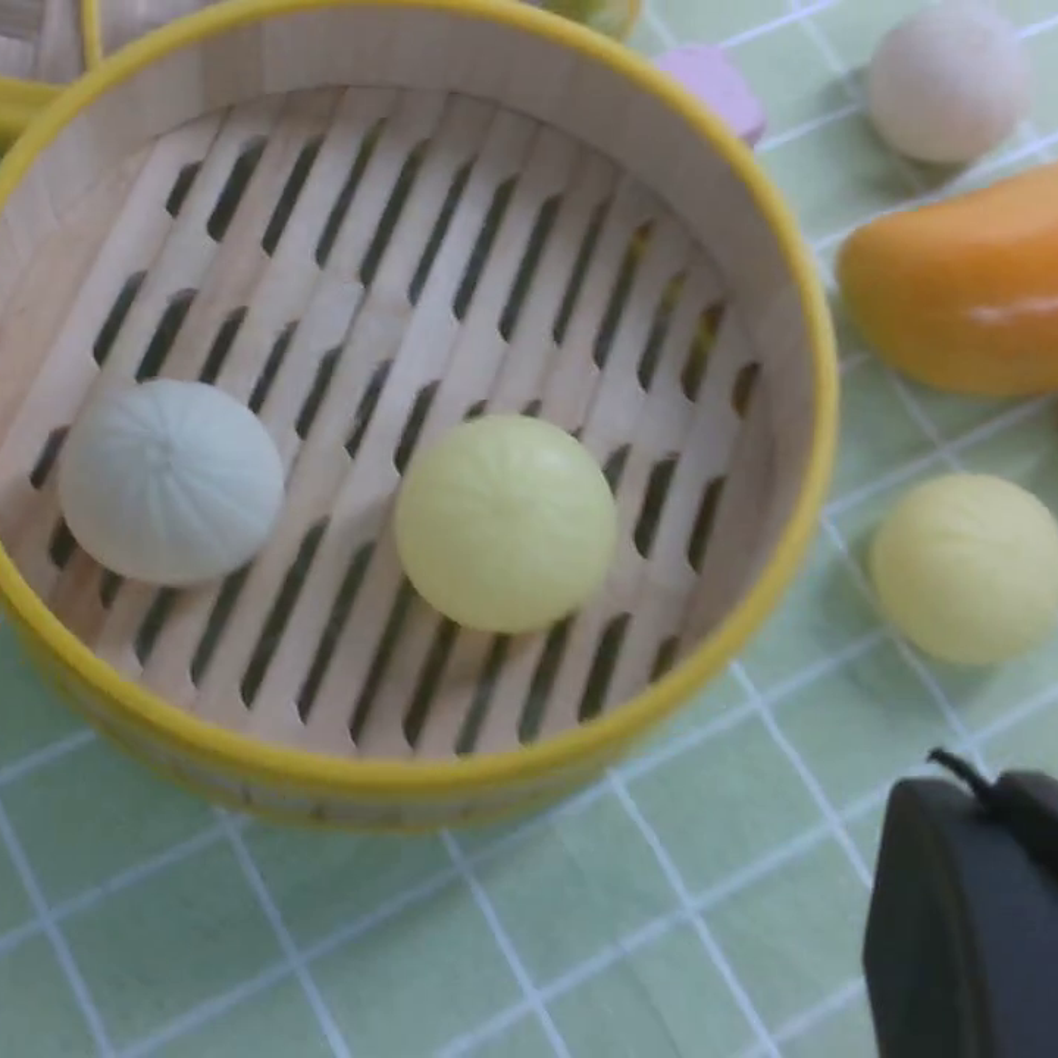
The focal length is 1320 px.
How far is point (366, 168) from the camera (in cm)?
37.8
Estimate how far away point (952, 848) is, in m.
0.101
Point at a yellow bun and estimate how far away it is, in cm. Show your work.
Position in the image: (967, 563)
Endpoints: (929, 652), (1013, 484)
Span in the image = √((1013 - 929)² + (652 - 484)²) = 188 px
True span ≈ 5.1 cm
Depth = focal length × true span / span in the image = 1320 × 5.1 / 188 = 35.8 cm
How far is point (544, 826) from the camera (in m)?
0.345
